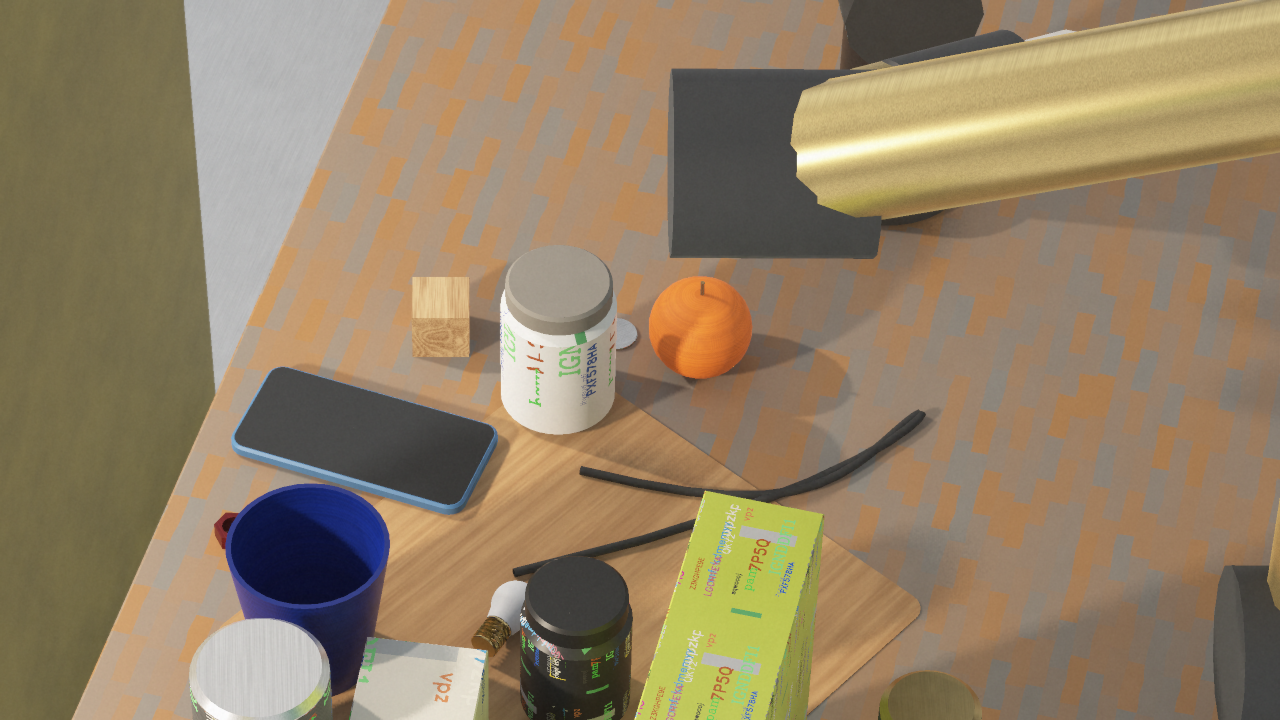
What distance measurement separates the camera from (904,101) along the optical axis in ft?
6.283

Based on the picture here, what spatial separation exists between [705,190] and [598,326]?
0.371 metres

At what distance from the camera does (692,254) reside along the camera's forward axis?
6.480 feet

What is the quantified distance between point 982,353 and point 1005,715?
10.88 inches

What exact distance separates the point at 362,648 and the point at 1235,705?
48.9 centimetres

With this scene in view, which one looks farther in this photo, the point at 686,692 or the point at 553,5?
the point at 553,5

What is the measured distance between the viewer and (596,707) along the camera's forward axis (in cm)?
218.2

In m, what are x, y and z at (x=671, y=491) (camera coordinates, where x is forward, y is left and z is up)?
(2.326, -0.018, -0.077)

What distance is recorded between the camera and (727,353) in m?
2.362

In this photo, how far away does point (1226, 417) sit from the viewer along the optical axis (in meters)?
2.382

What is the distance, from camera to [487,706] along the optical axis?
218.5 centimetres

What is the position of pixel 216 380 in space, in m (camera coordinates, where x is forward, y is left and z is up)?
(3.387, 0.360, -0.017)

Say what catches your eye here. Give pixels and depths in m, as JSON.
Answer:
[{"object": "bulb", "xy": [501, 618], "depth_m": 2.234}]

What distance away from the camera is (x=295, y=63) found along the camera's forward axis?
144.03 inches

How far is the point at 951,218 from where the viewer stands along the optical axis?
2.491 m

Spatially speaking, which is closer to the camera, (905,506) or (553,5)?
(905,506)

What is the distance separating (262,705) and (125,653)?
187 mm

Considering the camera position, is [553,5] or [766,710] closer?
[766,710]
